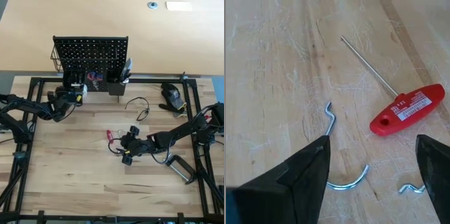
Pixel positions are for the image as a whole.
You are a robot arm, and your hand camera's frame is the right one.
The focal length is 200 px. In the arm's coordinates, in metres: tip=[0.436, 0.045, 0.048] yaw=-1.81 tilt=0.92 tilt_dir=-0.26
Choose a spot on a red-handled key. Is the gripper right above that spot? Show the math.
Red-handled key: at (405, 106)
Where the gripper would land: (367, 173)
Error right in the picture ≈ 0.032 m
Error up in the picture ≈ 0.050 m
Picture right, in the arm's axes = (cos(yaw), sin(yaw)) = (cos(-1.81), sin(-1.81)) = (-0.237, -0.972)
Picture up, in the arm's axes = (-sin(yaw), cos(yaw)) = (0.972, -0.237)
Move = error right × picture right + error up × picture up = 0.032 × (-0.237, -0.972) + 0.050 × (0.972, -0.237) = (0.041, -0.043) m
Goal = tip + move = (0.436, 0.045) + (0.041, -0.043) = (0.477, 0.002) m
Length of the move = √(0.041² + (-0.043)²) = 0.059 m
Lined up (within 0.02 m)? 0.059 ≥ 0.02, so no
